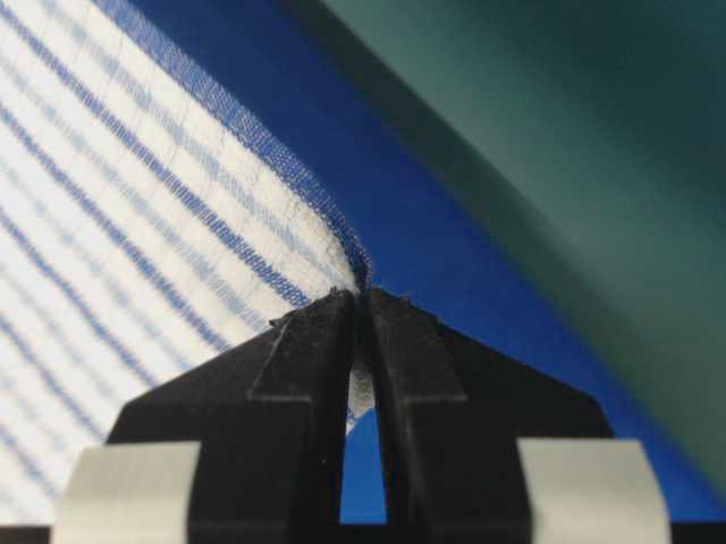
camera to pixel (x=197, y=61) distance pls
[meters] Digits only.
0.293

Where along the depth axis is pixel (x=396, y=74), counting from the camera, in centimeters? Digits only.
28.1

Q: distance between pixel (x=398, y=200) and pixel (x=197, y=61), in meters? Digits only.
0.099

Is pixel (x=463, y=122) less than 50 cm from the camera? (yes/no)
Yes

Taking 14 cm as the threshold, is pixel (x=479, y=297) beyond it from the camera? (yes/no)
Yes

